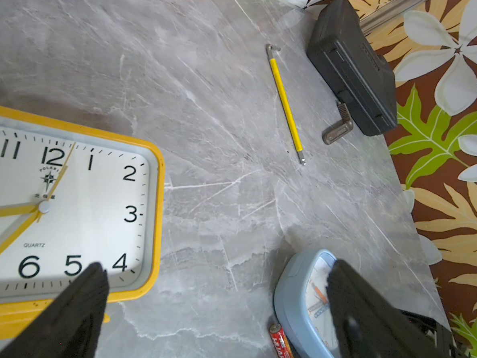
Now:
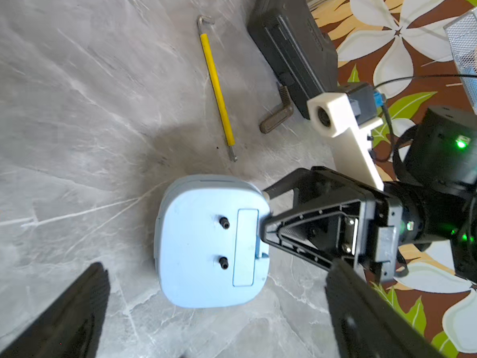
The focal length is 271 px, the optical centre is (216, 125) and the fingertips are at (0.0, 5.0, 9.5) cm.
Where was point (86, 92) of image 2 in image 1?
[196, 101]
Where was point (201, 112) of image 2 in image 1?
[274, 121]
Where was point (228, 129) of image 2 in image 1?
[296, 136]
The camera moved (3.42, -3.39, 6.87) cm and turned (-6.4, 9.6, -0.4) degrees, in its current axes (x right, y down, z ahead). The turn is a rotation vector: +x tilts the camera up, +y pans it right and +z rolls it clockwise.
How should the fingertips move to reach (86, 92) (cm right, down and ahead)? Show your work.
In image 1: (196, 101)
Lens distortion: small
Without the rotation = (196, 101) rotated by (6.4, -9.6, 0.4) degrees = (149, 69)
Parallax in x = 149 - 86 = 63 px
Pixels from centre = 149 - 216 = -67 px
Depth = (focal length · move right - pixels from centre · move ahead) / parallax = (271 · 3.42 - (-67) · 6.87) / 63 = (926.82 - (-460.29)) / 63 = 1387.11 / 63 = 22.0 cm
Right of the camera ≈ -10.6 cm
Down from the camera ≈ -2.5 cm
Offset = (right, down, depth) - fingertips = (-10.6, -2.5, 22.0) - (0.0, 5.0, 9.5) = (-10.6, -7.5, 12.5) cm
Between the fingers? no
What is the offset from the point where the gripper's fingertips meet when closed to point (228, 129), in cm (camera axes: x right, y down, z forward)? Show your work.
In image 1: (296, 136)
Lens distortion: small
Without the rotation = (296, 136) rotated by (6.4, -9.6, 0.4) degrees = (249, 106)
Parallax in y = 106 - 129 = -23 px
Pixels from centre = 106 - 125 = -19 px
Depth = (focal length · move down - pixels from centre · move ahead) / parallax = (271 · (-3.39) - (-19) · 6.87) / (-23) = (-918.69 - (-130.53)) / (-23) = -788.16 / (-23) = 34.3 cm
Right of the camera ≈ 1.4 cm
Down from the camera ≈ 0.4 cm
Offset = (right, down, depth) - fingertips = (1.4, 0.4, 34.3) - (0.0, 5.0, 9.5) = (1.4, -4.6, 24.8) cm
Between the fingers? no
